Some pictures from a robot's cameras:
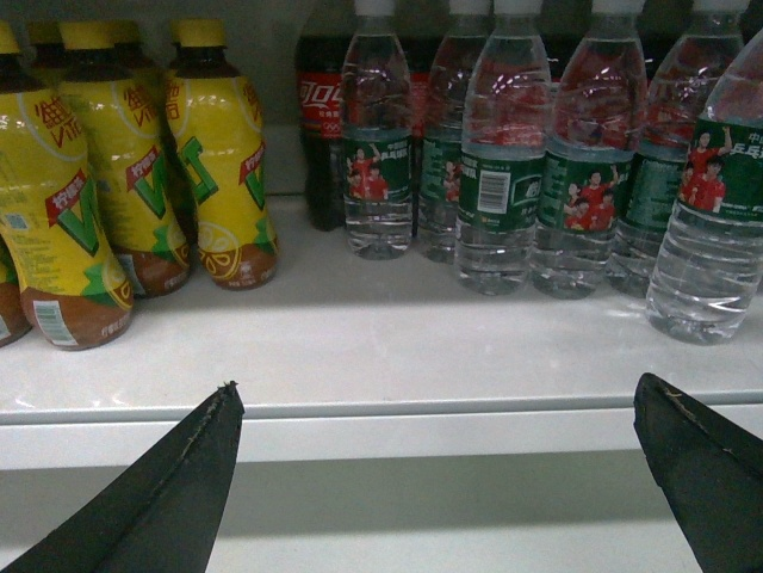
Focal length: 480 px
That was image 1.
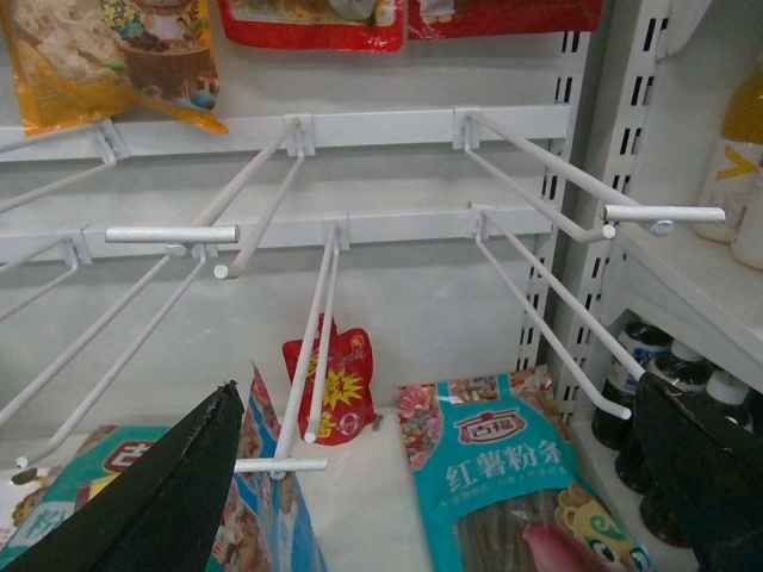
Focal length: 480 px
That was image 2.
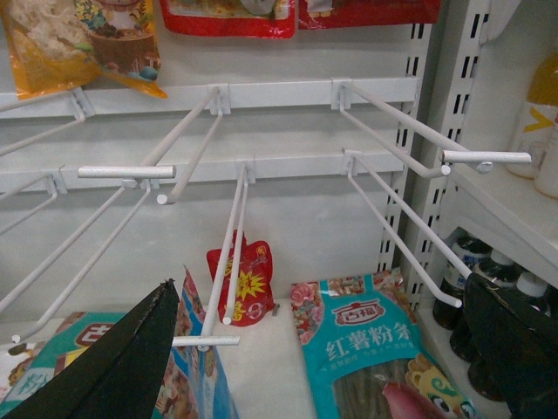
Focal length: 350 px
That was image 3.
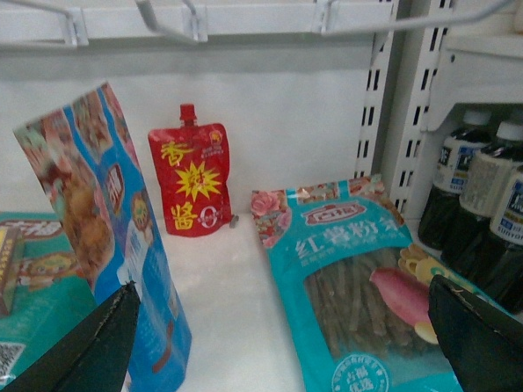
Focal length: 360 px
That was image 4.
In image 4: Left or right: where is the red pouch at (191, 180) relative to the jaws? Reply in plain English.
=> Confirmed: left.
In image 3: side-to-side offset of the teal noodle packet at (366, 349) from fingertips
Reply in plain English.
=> Close to 10.2 centimetres to the right.
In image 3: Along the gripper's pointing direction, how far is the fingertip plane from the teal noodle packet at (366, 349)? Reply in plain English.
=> 24.7 centimetres along the approach axis.
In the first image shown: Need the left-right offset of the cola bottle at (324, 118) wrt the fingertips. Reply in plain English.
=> Close to 7.1 centimetres to the left.
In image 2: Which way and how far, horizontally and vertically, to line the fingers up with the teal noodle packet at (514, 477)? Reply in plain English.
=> The offset is 11.5 centimetres to the right and 32.9 centimetres down.
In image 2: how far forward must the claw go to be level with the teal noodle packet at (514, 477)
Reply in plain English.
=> Around 24.4 centimetres to go.
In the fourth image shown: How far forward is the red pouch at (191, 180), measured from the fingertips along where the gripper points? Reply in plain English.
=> About 35.2 centimetres, forward only.
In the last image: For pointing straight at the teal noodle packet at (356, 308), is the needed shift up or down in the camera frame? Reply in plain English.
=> Down, in the image.
